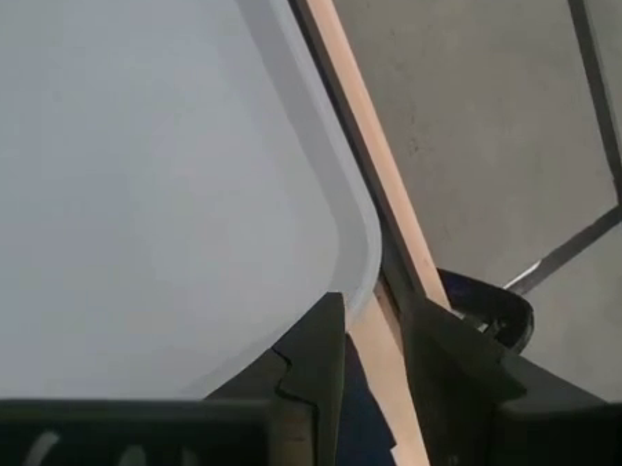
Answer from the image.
What's the depth of the spot at pixel (28, 135) in this frame?
Answer:
The spot at pixel (28, 135) sits about 22.8 cm away.
What's the depth of the spot at pixel (177, 320) in this frame?
Answer:
The spot at pixel (177, 320) sits about 26.4 cm away.
What's the depth of the spot at pixel (295, 77) in this frame?
Answer:
The spot at pixel (295, 77) sits about 25.7 cm away.
What's the depth of the spot at pixel (535, 91) in this frame?
Answer:
The spot at pixel (535, 91) sits about 141.2 cm away.
What's the depth of the spot at pixel (556, 359) in this frame?
Answer:
The spot at pixel (556, 359) sits about 159.5 cm away.
What's the depth of the spot at pixel (142, 279) in this frame?
Answer:
The spot at pixel (142, 279) sits about 25.5 cm away.
Say how far the spot at pixel (295, 77) is from the spot at pixel (535, 91).
Answer:
Around 142.1 cm.
